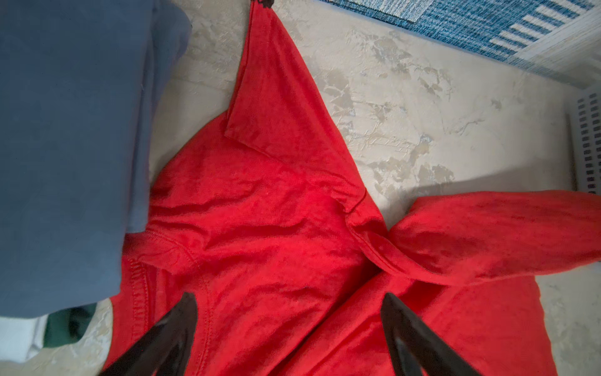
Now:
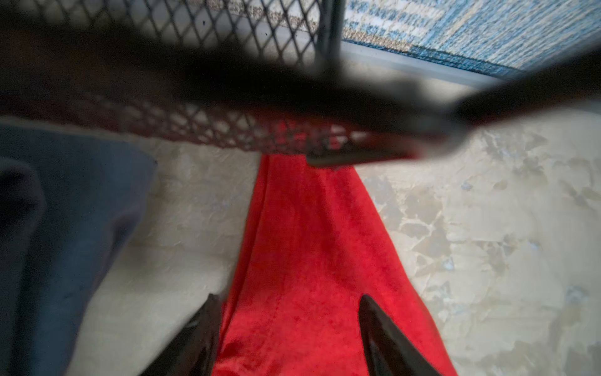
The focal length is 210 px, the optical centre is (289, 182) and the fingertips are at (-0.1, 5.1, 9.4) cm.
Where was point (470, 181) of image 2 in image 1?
[365, 71]
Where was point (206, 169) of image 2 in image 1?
[214, 45]
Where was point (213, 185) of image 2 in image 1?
[218, 54]
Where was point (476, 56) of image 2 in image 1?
[373, 7]
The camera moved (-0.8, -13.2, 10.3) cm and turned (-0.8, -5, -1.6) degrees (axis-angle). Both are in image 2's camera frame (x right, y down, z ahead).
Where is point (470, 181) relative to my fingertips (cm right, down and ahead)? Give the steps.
Same point in image 1: (365, 71)
Lens distortion: small, but non-square pixels can throw off triangulation
Estimated depth ~ 15.1 cm
Right of the camera = (x - centre x) * depth / focal length = (470 - 289) * 15.1 / 210 = 13.0 cm
Down from the camera = (y - centre y) * depth / focal length = (181 - 182) * 15.1 / 210 = -0.1 cm
Offset = (right, down, depth) - fingertips = (13.0, -0.1, 15.1) - (-0.1, 5.1, 9.4) = (13.1, -5.2, 5.7) cm
Between the fingers? no
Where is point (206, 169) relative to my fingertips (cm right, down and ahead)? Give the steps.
Same point in image 1: (214, 45)
Lens distortion: small, but non-square pixels can throw off triangulation
Estimated depth ~ 12.0 cm
Right of the camera = (x - centre x) * depth / focal length = (206 - 289) * 12.0 / 210 = -4.7 cm
Down from the camera = (y - centre y) * depth / focal length = (169 - 182) * 12.0 / 210 = -0.7 cm
Offset = (right, down, depth) - fingertips = (-4.7, -0.7, 12.0) - (-0.1, 5.1, 9.4) = (-4.6, -5.8, 2.6) cm
Between the fingers? no
